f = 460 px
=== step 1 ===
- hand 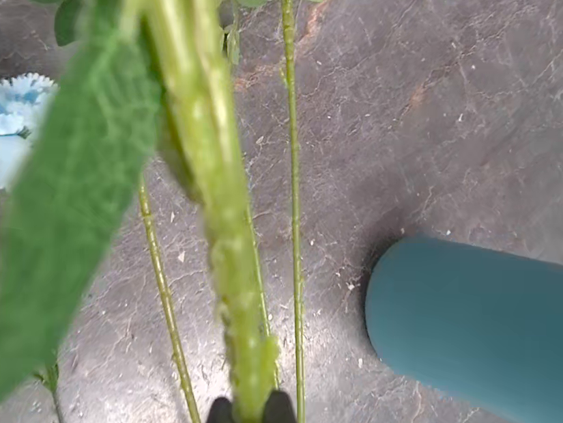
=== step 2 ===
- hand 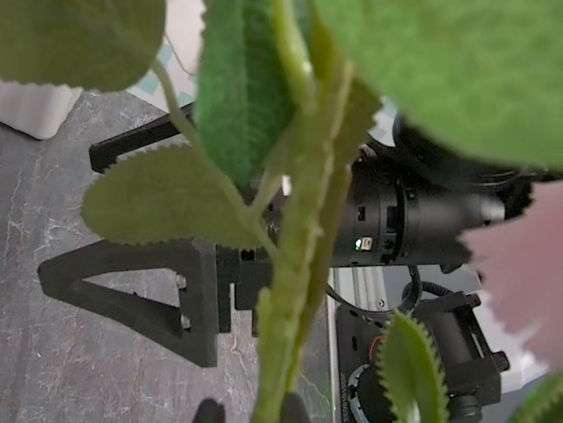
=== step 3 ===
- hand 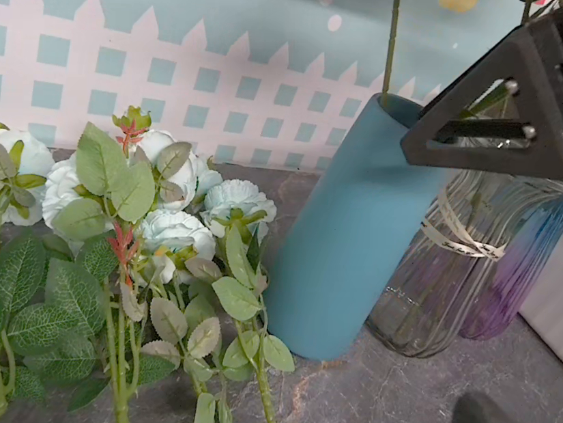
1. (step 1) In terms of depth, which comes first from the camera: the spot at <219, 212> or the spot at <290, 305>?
From the camera's viewpoint, the closer of the spot at <219, 212> and the spot at <290, 305> is the spot at <219, 212>.
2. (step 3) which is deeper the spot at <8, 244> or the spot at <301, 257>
Of the spot at <8, 244> and the spot at <301, 257>, the one farther from the camera is the spot at <301, 257>.
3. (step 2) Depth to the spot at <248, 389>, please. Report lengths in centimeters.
The distance from the camera to the spot at <248, 389> is 42.0 cm.
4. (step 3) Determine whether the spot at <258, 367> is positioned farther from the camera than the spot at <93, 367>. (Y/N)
Y
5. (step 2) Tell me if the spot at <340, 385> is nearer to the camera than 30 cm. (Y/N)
N
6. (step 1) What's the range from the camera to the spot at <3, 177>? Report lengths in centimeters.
From the lens, the spot at <3, 177> is about 19.5 cm away.
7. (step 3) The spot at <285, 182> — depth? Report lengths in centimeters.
The camera sees the spot at <285, 182> at a depth of 63.5 cm.
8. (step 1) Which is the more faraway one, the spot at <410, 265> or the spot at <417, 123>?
Checking the spot at <410, 265> against the spot at <417, 123>, the farther from the camera turns out to be the spot at <417, 123>.
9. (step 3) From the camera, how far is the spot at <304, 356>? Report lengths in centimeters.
From the lens, the spot at <304, 356> is about 42.1 cm away.
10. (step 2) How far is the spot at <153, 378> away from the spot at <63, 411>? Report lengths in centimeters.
distance from the spot at <153, 378> to the spot at <63, 411> is roughly 7.1 cm
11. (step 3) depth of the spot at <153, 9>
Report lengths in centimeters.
Relative to the camera, the spot at <153, 9> sits at a depth of 47.7 cm.
